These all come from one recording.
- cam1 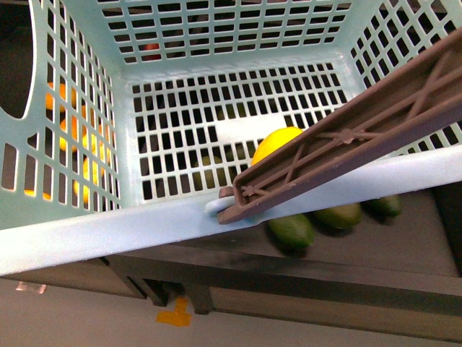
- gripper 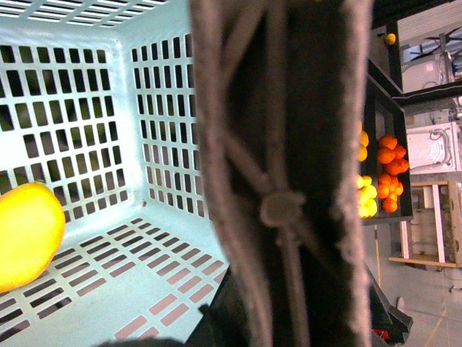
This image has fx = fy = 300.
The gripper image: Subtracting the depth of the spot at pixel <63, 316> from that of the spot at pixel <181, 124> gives 7.5cm.
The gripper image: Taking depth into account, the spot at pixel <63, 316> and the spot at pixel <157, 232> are 12.1cm apart.
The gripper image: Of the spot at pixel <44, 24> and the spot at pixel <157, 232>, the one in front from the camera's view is the spot at pixel <44, 24>.
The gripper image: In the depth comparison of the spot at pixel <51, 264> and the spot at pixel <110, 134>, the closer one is the spot at pixel <51, 264>.
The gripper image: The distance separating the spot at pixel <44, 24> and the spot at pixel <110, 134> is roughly 11.3cm.
